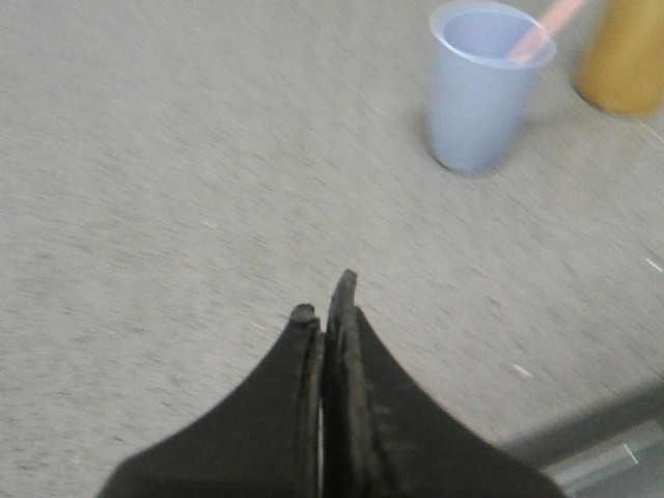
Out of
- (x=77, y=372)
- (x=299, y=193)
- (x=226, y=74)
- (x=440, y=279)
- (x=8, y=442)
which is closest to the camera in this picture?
(x=8, y=442)

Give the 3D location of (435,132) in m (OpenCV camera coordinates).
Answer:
(0.082, -0.075, 0.410)

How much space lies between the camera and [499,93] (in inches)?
13.53

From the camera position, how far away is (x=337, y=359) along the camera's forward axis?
99 mm

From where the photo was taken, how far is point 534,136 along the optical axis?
1.478ft

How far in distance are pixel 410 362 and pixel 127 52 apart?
43.6 cm

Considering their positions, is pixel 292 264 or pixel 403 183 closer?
pixel 292 264

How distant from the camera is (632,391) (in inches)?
11.66

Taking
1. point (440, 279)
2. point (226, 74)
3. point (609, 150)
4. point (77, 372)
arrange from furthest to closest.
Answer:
point (226, 74)
point (609, 150)
point (440, 279)
point (77, 372)

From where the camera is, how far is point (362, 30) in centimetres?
57.4

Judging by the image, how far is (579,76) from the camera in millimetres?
490

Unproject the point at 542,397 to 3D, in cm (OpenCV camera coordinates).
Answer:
(11.9, 9.8, 29.2)

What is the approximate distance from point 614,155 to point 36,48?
0.572 metres

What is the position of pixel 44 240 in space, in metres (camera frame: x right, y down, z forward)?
(-0.205, 0.010, 0.364)

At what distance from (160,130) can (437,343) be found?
0.300 meters

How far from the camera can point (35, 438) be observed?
0.891 ft

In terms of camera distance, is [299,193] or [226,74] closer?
[299,193]

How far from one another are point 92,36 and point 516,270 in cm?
49.4

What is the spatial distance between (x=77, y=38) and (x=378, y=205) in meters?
0.394

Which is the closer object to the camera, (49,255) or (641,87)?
(49,255)

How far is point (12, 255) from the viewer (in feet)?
1.161

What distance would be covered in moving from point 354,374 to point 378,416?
15mm

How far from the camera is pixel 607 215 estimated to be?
1.276 ft
